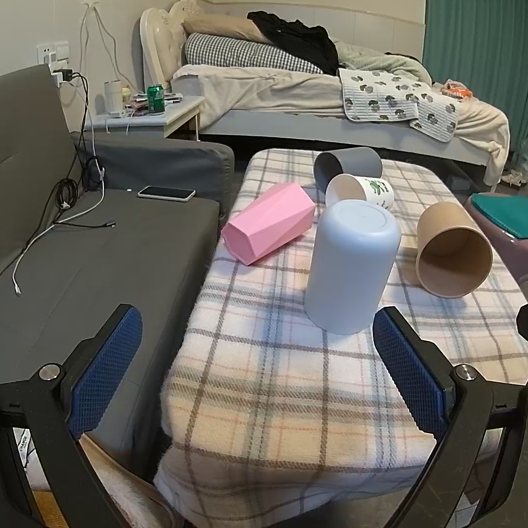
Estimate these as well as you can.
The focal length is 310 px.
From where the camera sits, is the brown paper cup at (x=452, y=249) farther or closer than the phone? closer
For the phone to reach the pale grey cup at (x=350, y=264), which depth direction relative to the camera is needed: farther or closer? closer
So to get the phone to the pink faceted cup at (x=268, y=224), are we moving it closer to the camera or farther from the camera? closer
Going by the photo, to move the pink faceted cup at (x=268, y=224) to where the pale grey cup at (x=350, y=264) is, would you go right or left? right
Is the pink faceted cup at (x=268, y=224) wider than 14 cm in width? no
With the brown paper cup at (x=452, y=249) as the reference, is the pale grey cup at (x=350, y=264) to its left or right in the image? left
